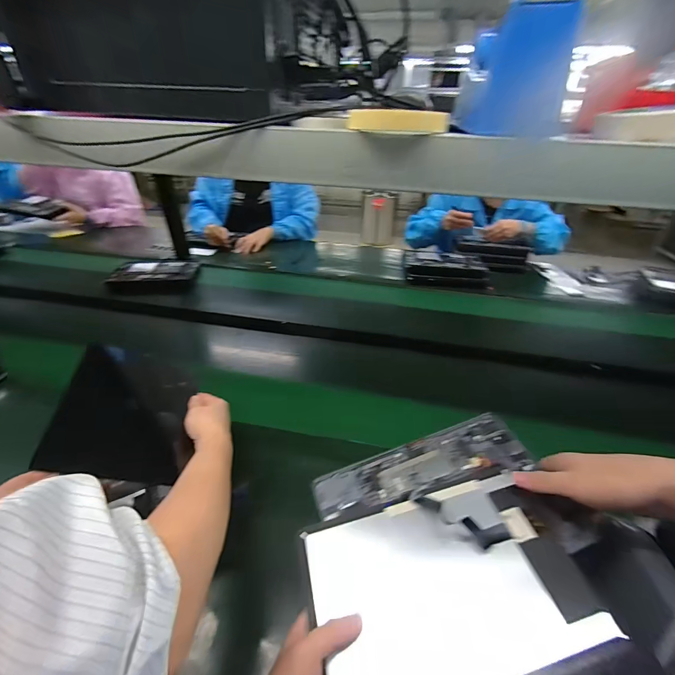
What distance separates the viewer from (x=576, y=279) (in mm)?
1189

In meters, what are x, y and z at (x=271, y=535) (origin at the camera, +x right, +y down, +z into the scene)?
(-0.112, 0.337, 0.565)

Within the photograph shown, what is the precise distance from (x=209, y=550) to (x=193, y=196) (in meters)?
1.499

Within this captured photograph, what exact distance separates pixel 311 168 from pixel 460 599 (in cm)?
46.3

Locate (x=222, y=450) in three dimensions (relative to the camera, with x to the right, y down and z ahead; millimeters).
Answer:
(-137, 135, 396)

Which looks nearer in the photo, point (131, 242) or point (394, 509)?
point (394, 509)

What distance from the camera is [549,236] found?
46.73 inches

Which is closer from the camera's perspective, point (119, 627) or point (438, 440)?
point (119, 627)

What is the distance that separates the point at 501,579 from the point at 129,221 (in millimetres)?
1835

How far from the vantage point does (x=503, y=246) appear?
1188mm

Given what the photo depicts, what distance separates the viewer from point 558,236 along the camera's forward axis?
3.951ft

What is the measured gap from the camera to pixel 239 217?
1509 mm

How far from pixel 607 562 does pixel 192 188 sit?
65.91 inches

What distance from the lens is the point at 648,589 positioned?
0.309 metres

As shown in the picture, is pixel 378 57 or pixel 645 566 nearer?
pixel 645 566

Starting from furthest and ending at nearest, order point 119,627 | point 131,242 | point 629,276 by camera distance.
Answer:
1. point 131,242
2. point 629,276
3. point 119,627

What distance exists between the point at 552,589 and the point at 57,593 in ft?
1.208

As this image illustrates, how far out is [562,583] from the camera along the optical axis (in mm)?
299

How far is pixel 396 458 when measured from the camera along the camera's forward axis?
0.418 meters

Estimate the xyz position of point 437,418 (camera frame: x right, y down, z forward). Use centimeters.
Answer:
(19.2, 15.5, 63.4)

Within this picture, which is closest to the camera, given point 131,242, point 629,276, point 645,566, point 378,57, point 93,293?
point 645,566

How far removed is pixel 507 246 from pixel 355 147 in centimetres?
104.7

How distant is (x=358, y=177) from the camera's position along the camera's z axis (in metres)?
0.348
